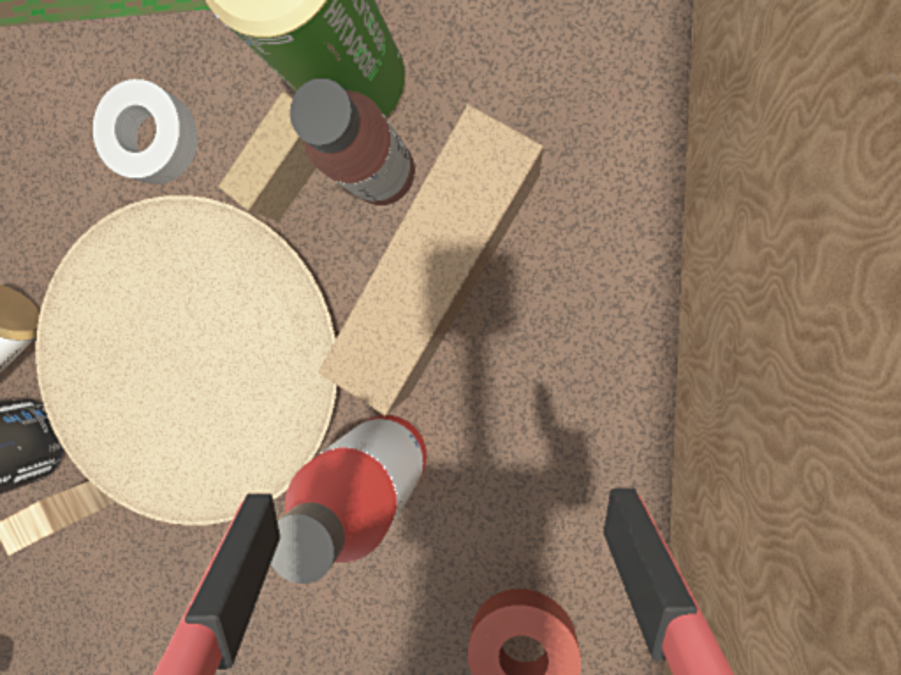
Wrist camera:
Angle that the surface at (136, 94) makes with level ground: 0°
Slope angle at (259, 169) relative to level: 1°
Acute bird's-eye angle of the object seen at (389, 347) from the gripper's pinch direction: 59°
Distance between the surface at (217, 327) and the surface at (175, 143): 12.6 cm
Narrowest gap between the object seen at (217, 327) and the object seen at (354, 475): 1.4 cm
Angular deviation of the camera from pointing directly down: 9°
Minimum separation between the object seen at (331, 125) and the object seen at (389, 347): 2.4 cm
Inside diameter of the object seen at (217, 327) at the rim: 22.4 cm
